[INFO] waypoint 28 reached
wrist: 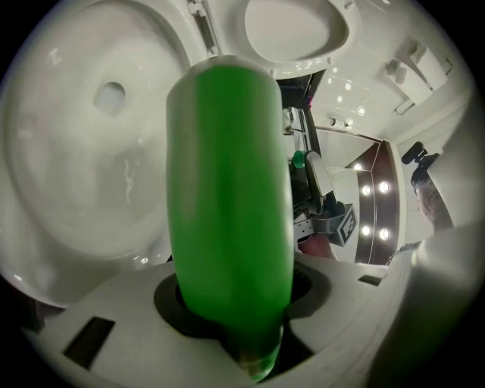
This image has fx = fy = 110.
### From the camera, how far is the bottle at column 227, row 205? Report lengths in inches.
1.8 inches

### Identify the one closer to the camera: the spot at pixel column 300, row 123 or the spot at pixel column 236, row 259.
The spot at pixel column 236, row 259

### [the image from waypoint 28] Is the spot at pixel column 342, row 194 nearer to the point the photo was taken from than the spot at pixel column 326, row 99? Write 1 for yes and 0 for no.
0

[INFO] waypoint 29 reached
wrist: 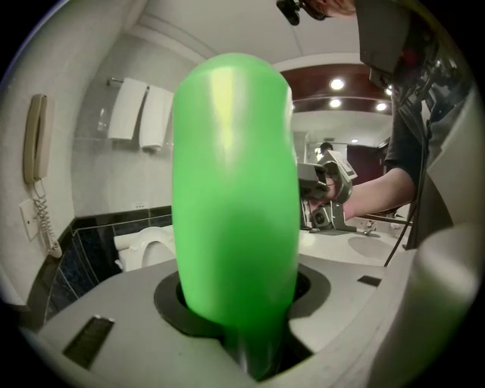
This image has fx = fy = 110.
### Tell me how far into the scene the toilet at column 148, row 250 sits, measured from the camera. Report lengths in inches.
17.4 inches

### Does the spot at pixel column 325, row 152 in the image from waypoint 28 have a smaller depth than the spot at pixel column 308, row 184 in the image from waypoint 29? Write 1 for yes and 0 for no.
0

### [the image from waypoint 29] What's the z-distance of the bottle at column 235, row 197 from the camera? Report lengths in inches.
1.8 inches

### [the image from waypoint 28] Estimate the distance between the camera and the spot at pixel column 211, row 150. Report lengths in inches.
1.9 inches

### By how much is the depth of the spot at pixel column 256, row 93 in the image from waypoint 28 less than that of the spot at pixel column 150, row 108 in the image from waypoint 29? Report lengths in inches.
16.1 inches

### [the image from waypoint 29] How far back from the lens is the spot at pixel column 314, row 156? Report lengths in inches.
99.6 inches

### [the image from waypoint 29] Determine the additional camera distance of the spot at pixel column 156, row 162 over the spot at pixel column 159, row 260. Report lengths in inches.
5.4 inches

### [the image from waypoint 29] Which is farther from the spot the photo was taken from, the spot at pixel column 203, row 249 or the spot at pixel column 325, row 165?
The spot at pixel column 325, row 165

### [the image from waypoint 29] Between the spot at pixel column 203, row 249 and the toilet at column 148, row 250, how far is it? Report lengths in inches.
26.5 inches

